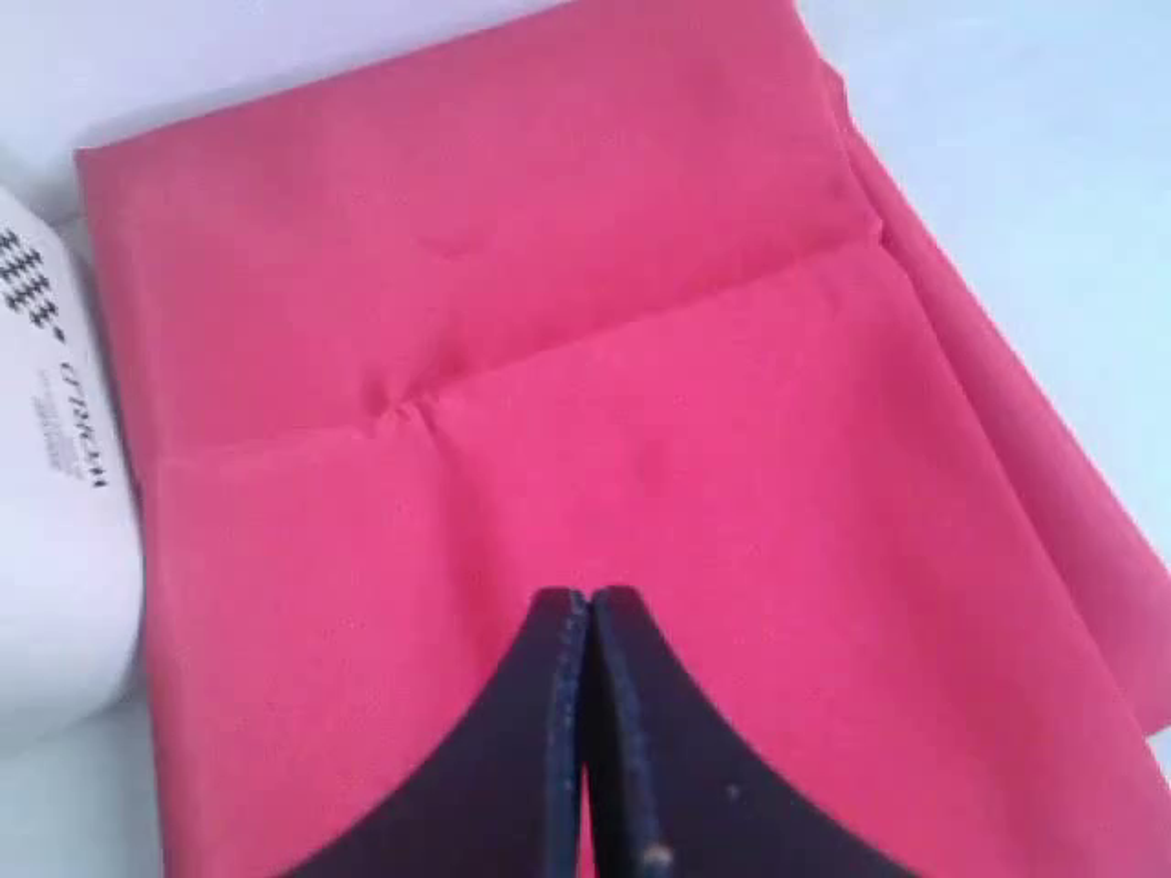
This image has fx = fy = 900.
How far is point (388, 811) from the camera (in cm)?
6.9
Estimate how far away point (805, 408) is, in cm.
34.5
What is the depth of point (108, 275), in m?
0.371
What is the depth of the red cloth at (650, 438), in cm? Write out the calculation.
True span ≈ 34.8 cm
Edge pixels: (127, 438), (1071, 438)
Apparent span = 1071 - 127 = 944 px
Distance from the camera = focal length · true span / apparent span = 900 · 34.8 / 944 = 33.2 cm
